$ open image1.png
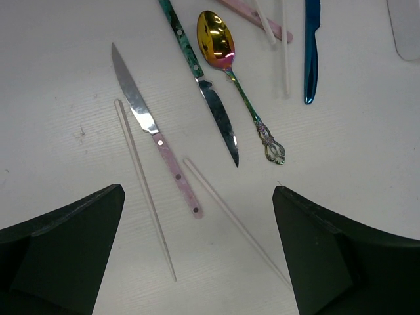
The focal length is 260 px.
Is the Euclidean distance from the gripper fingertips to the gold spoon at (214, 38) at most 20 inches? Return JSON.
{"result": true}
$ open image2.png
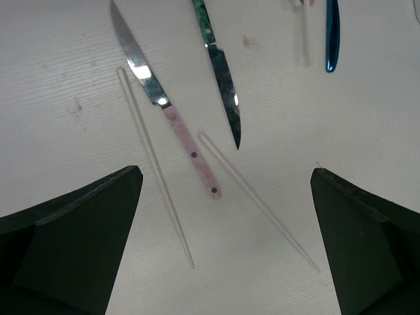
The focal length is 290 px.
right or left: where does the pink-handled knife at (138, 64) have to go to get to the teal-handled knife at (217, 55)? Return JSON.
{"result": "right"}
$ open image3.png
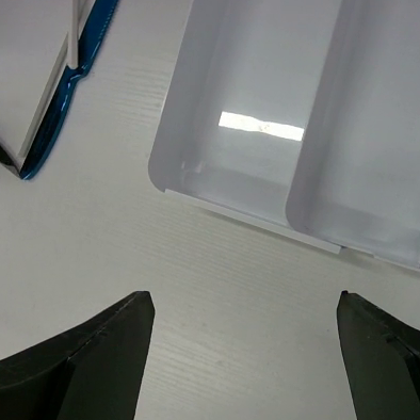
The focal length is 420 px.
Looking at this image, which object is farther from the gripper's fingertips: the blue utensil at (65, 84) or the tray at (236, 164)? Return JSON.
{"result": "blue utensil"}
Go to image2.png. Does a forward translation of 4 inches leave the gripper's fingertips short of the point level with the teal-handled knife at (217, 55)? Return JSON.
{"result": true}
